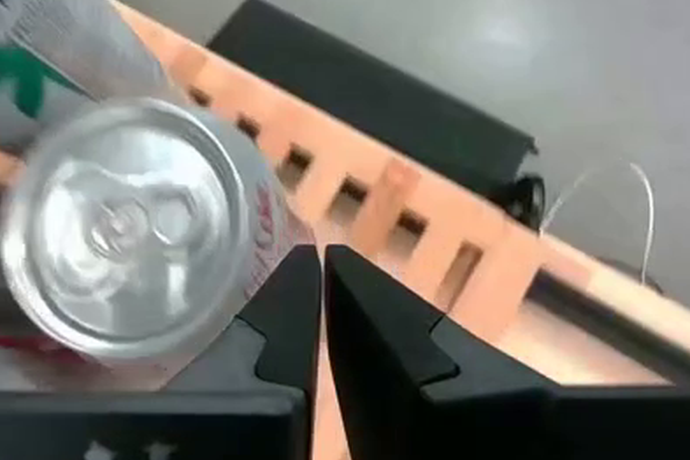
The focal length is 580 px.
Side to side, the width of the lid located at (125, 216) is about 2.0 in.
